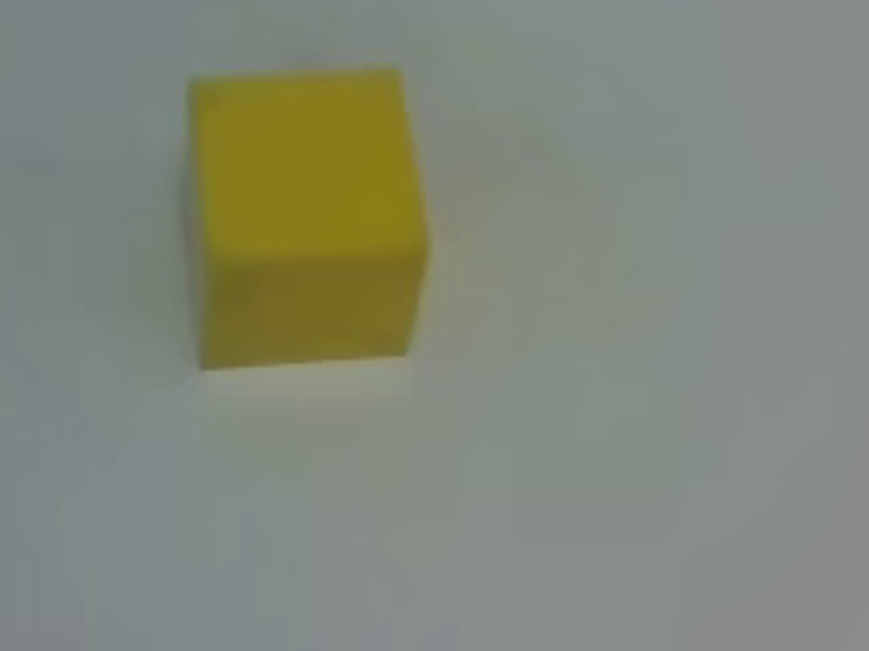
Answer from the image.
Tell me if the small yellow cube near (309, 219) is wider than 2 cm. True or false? true
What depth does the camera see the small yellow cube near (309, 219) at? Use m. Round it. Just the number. 0.36
